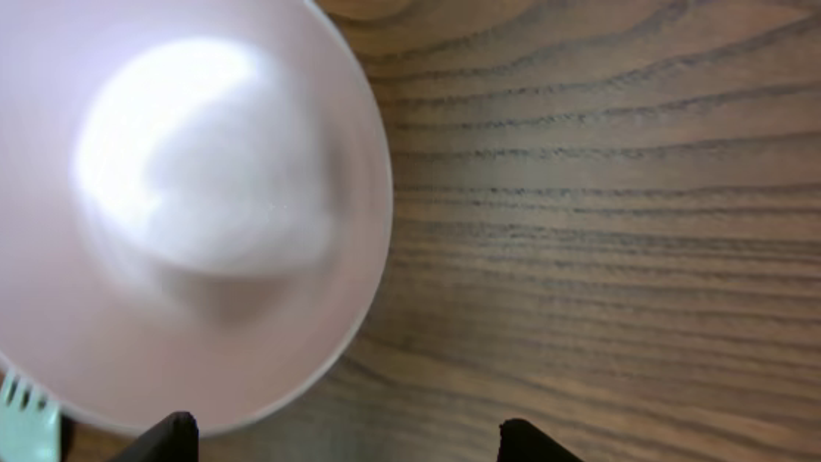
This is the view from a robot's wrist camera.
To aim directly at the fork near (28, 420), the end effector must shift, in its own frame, down.
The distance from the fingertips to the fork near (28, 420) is 0.139 m.
